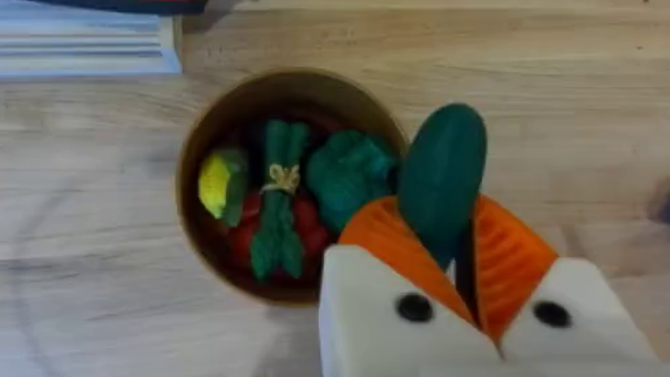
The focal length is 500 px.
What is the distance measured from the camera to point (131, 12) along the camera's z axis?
30.4 cm

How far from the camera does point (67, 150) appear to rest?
1.157ft

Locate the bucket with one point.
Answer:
(198, 153)

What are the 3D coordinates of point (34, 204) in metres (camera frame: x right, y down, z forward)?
(-0.215, 0.012, 0.345)

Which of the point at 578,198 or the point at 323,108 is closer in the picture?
the point at 323,108

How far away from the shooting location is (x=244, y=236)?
0.304 metres

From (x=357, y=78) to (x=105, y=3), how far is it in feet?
0.627

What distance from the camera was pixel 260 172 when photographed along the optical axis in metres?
0.307

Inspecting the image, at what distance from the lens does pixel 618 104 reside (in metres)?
0.441

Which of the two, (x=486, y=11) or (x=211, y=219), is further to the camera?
(x=486, y=11)

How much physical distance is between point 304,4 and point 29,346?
325 mm

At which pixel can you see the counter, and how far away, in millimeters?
(40, 304), 338 millimeters

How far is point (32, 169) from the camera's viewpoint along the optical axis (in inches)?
13.66

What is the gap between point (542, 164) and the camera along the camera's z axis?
0.421m

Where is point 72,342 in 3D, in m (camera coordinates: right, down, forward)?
(-0.184, 0.108, 0.340)

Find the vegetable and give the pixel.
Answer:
(441, 181)

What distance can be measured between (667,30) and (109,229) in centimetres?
50.2

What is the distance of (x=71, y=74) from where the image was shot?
13.95 inches

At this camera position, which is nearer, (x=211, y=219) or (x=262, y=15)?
(x=211, y=219)

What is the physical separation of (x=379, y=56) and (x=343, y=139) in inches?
5.05
